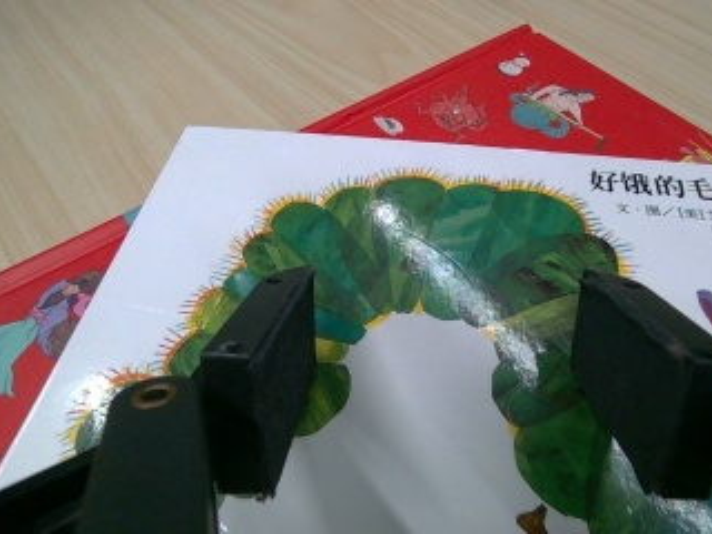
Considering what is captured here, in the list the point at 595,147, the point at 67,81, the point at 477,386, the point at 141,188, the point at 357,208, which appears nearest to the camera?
the point at 477,386

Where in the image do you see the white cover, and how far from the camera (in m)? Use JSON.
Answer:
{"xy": [261, 167], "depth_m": 0.143}

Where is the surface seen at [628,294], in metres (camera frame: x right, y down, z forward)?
(0.045, 0.005, 0.077)

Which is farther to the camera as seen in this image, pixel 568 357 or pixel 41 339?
pixel 41 339

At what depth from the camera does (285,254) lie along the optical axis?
124mm

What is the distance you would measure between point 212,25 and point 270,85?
6.2 centimetres

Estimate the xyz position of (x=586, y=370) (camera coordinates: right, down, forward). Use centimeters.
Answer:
(4.4, 2.0, 9.0)

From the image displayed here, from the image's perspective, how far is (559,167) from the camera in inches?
5.31

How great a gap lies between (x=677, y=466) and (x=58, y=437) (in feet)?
0.354

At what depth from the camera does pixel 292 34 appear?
230 millimetres

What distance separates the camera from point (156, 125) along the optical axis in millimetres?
201

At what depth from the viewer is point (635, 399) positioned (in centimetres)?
6.9

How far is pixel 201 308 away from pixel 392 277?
46 mm

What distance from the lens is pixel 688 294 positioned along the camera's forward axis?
11.0 centimetres

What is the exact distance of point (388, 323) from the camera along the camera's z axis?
0.366 ft

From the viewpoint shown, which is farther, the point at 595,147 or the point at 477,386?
the point at 595,147

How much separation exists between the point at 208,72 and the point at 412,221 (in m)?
0.142

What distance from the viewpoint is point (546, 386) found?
0.330ft
